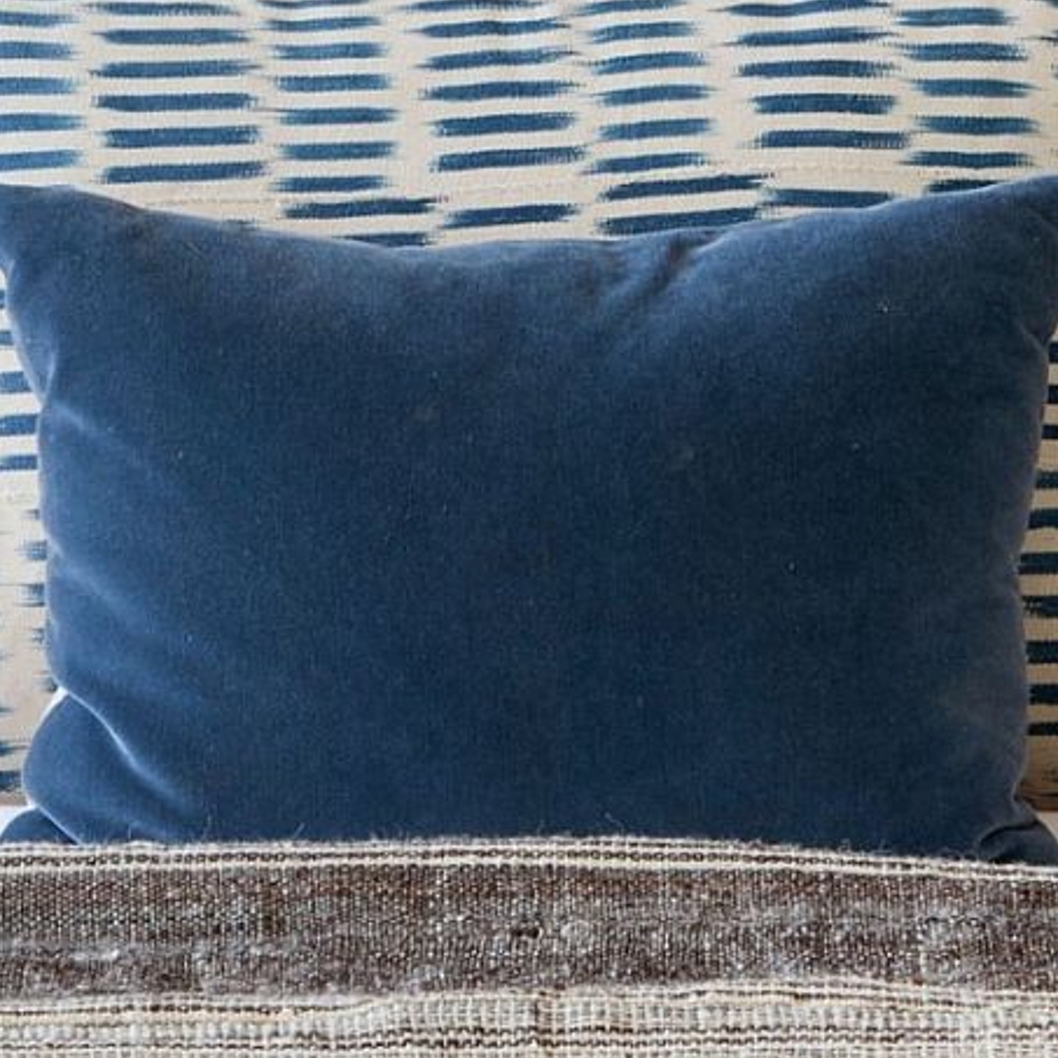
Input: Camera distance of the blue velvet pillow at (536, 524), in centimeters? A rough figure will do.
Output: Estimated at 158 cm.
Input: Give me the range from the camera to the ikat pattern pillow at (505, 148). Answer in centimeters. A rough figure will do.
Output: The camera is 179 cm from the ikat pattern pillow at (505, 148).
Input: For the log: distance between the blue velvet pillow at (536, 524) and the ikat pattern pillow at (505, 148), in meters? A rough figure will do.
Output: Best guess: 0.25 m.
